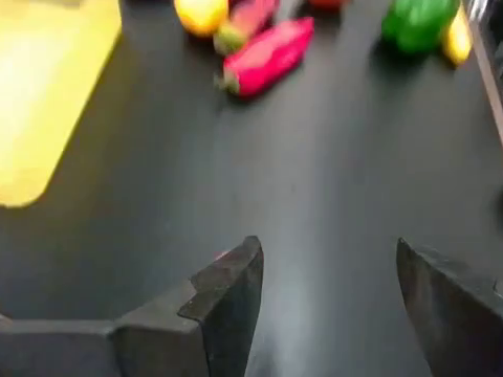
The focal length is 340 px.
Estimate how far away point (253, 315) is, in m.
0.091
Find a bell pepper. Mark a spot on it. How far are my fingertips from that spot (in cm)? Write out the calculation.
Where the fingertips would meet: at (332, 251), depth ≈ 11.0 cm
Bell pepper: at (417, 21), depth ≈ 39.1 cm
Ahead = object depth - fingertip depth = 39.1 - 11.0 = 28.1 cm
Right of the fingertips ≈ 12.6 cm
Down from the fingertips ≈ -21.7 cm
Total distance = √(ahead² + right² + down²) = √(28.1² + 12.6² + (-21.7)²) = 37.7 cm
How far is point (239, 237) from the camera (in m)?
0.286
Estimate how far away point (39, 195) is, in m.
0.273
